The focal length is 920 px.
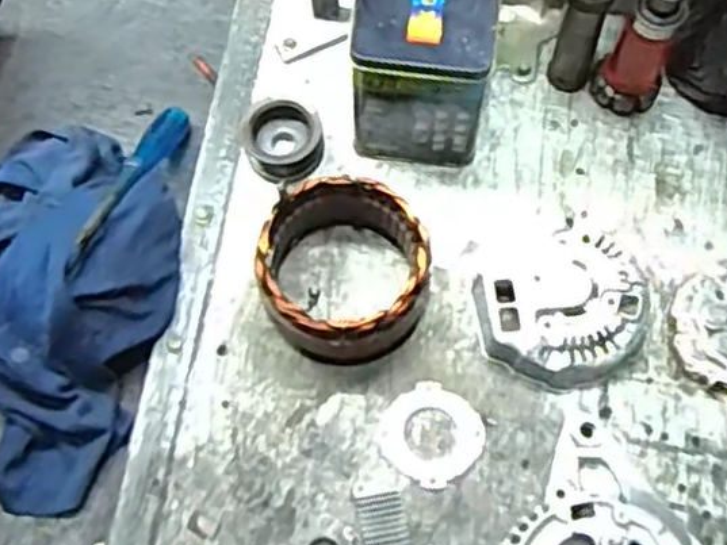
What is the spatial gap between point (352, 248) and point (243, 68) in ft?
0.607

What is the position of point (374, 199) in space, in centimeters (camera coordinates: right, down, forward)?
(0.7, -5.0, 62.1)

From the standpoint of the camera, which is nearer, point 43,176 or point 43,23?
point 43,176

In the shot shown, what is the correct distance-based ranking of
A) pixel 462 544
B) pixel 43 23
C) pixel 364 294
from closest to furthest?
1. pixel 462 544
2. pixel 364 294
3. pixel 43 23

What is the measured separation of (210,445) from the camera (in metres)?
0.612

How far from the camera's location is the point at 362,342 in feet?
1.927

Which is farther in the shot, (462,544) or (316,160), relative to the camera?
(316,160)

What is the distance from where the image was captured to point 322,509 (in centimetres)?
59.6

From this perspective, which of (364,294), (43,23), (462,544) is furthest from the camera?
(43,23)

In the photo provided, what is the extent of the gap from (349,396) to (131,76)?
0.347 m

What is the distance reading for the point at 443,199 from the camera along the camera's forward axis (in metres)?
0.678

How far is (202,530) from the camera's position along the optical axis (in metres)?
0.591

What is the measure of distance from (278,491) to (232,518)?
3.4 centimetres

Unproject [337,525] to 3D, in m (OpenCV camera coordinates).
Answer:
(-0.017, 0.159, 0.590)

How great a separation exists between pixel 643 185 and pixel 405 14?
22.3 cm

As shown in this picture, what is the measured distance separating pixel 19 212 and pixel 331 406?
9.88 inches

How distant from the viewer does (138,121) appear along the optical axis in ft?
2.456

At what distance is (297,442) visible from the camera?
0.611 metres

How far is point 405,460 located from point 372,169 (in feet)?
0.707

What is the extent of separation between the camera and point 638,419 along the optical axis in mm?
618

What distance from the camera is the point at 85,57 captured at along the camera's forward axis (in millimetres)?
774

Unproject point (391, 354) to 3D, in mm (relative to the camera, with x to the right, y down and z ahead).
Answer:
(19, 56, 633)

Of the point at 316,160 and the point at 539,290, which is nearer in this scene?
the point at 539,290
